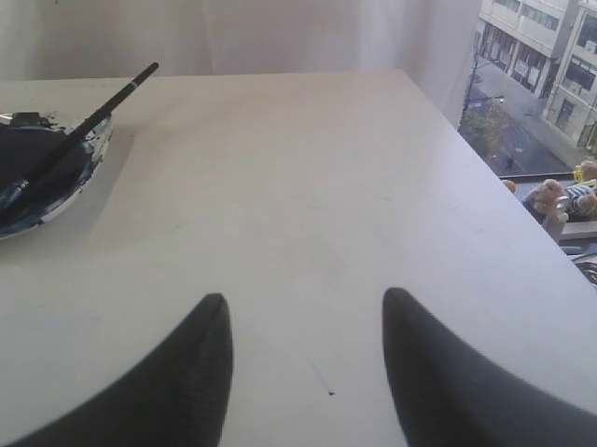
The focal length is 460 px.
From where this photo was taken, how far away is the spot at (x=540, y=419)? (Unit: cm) approx. 6.3 cm
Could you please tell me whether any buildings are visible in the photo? Yes, there are buildings at the upper right.
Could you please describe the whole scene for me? A pale, mostly bare tabletop fills the view, with two dark, blurry gripper fingers in the foreground. At the left edge is a round, dark-centred object with a pale rim and a long black stick-like piece across it. On the right, beyond the table, are some soft toys and a view of a street with buildings.
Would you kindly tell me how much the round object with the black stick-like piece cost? I can't tell its price from a photo.
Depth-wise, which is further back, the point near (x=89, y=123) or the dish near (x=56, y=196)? the point near (x=89, y=123)
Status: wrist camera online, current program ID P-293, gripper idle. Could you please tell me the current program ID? The current program ID is P-293.
